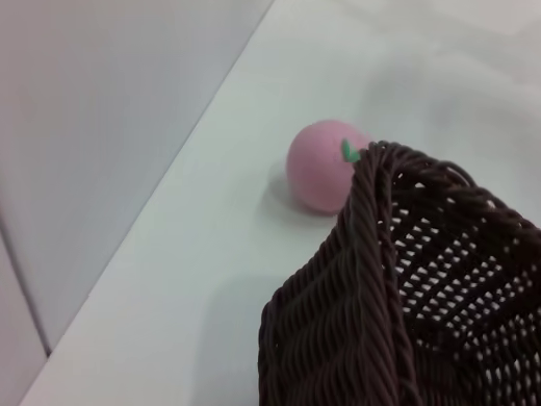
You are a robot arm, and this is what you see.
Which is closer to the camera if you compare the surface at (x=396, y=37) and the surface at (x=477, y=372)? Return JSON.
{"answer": "surface at (x=477, y=372)"}
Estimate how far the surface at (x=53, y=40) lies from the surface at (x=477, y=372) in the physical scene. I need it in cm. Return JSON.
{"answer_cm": 28.7}
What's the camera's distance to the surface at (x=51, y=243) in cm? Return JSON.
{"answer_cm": 33.9}
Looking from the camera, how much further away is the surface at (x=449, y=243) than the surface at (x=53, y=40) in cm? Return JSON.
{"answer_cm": 6.2}
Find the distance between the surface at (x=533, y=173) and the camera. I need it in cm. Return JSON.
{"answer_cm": 50.4}
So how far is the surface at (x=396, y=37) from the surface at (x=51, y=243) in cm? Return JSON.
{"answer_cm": 41.3}
